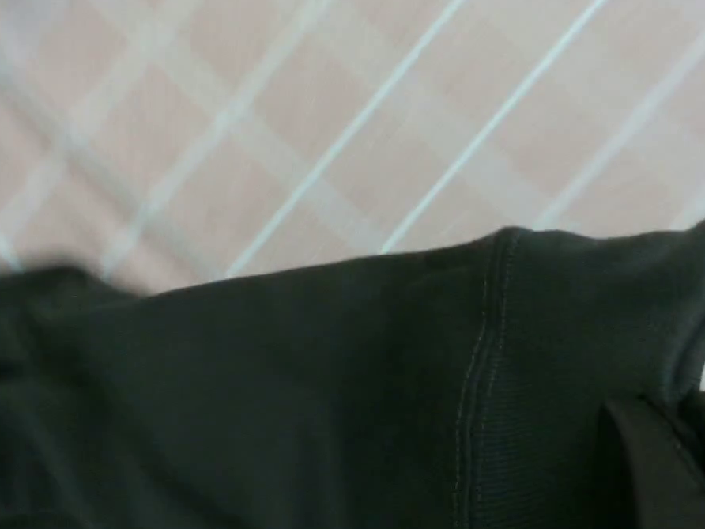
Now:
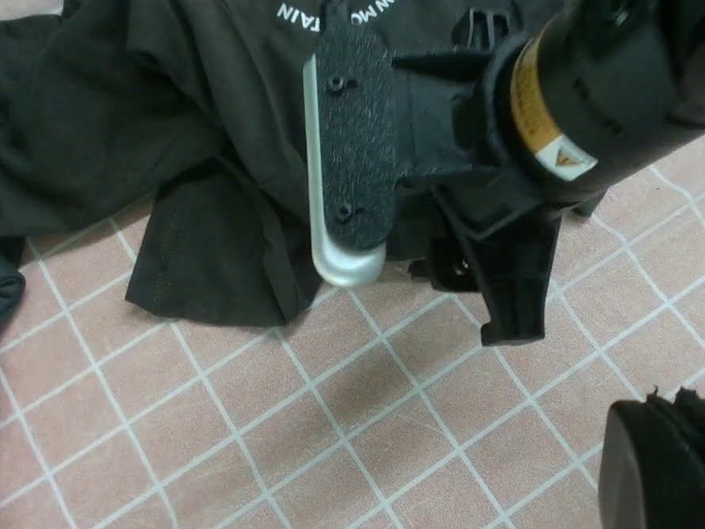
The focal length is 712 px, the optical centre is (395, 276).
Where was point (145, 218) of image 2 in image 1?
out of view
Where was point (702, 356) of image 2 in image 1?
out of view
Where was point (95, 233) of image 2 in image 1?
out of view
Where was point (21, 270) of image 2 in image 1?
out of view
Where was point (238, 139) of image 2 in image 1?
out of view
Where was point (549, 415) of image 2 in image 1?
out of view
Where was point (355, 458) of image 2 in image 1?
out of view
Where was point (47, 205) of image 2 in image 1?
out of view
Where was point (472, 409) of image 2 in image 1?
out of view
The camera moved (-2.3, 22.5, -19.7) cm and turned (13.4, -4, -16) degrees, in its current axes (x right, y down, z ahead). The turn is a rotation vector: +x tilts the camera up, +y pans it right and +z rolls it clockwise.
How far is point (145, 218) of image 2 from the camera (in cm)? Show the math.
Same point in image 1: out of view, so can't triangulate
Depth ~ 43.8 cm
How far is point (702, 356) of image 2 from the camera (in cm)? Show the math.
Same point in image 1: out of view, so can't triangulate
Depth ~ 39.2 cm
